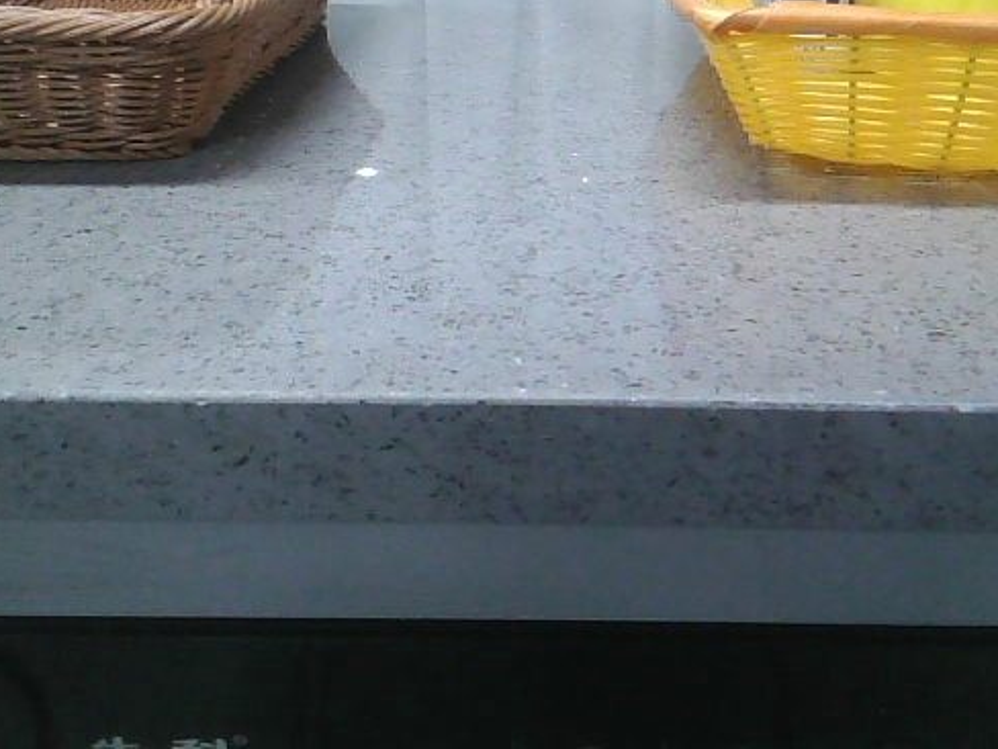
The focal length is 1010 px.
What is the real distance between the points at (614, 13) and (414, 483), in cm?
66.3
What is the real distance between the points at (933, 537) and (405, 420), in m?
0.157
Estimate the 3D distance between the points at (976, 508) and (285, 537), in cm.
19.1
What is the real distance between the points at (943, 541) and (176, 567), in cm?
22.4
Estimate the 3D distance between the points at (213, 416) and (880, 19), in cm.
23.7
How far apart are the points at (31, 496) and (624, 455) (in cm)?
15.6
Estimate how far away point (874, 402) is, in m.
0.252
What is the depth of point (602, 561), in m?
0.295
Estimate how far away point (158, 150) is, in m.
0.405
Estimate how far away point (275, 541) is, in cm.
29.4
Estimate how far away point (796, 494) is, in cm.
26.0
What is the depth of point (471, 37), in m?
0.855
